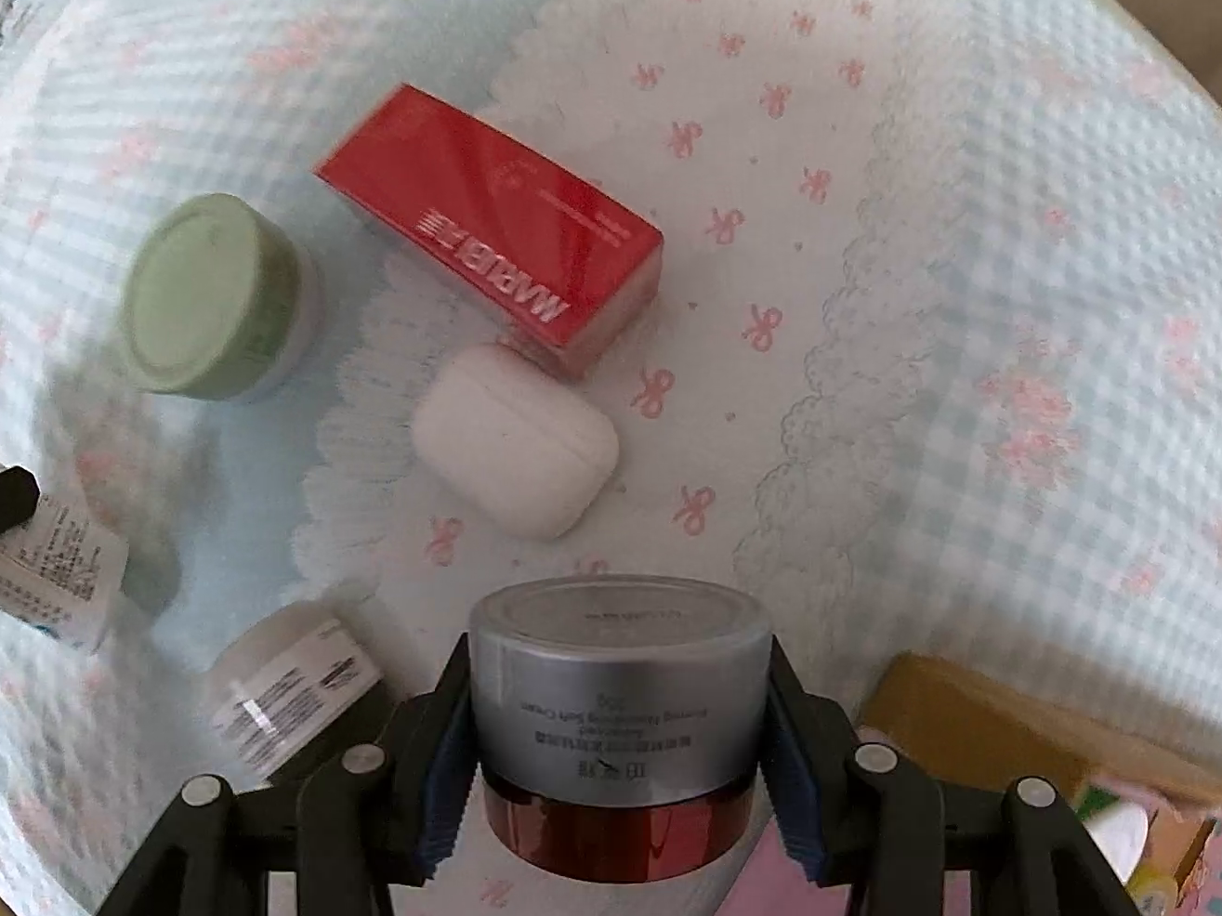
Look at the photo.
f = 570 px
Operator: Camera distance of the white earbud case, in millimetres? Tell me briefly.
Robot: Approximately 165 millimetres.
Operator: The bedspread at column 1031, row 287 or the silver lid: which one is farther away from the camera? Answer in a sentence.
Robot: It's the bedspread.
Operator: What gripper opening do I need for the white earbud case, in millimetres? Answer in a sentence.
Robot: That'd be about 61 millimetres.
Operator: please estimate depth for the red box
Report lengths in millimetres. Answer in a sentence.
Robot: It's roughly 141 millimetres from the lens.
